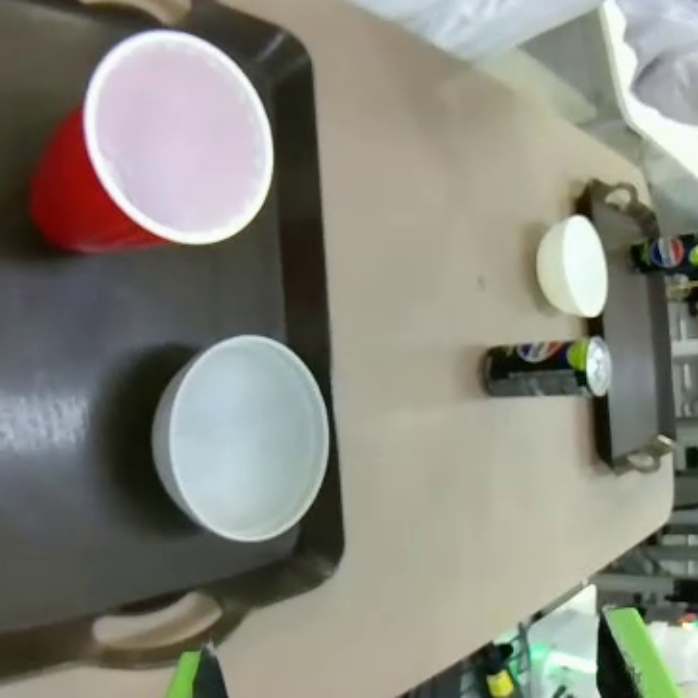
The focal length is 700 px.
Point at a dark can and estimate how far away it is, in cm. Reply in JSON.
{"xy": [575, 366], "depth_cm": 60.0}
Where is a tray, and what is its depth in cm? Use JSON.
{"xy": [37, 354], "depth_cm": 34.9}
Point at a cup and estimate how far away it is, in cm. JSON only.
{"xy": [164, 152], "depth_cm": 35.0}
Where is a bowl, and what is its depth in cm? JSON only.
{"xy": [241, 422], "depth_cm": 42.6}
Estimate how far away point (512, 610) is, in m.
0.728
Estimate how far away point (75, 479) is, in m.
0.364
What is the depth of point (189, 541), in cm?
42.1
